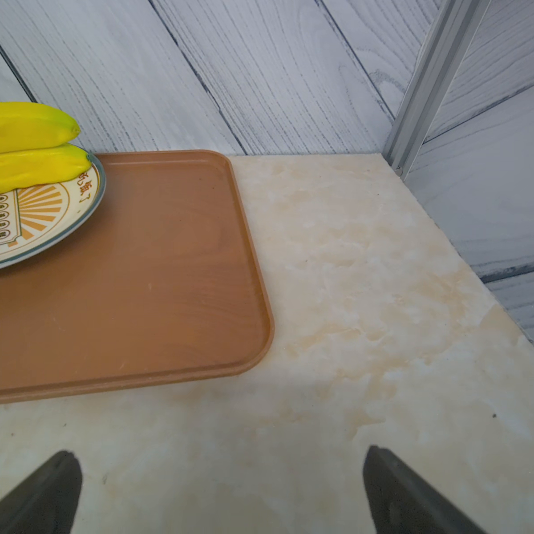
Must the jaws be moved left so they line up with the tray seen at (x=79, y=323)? Yes.
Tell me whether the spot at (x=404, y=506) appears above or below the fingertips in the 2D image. Below.
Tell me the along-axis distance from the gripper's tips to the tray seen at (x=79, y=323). 113 millimetres.
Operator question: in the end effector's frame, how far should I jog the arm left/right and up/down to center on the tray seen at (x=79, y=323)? Left: 103 millimetres, down: 30 millimetres.
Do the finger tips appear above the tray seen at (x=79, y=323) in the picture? No.
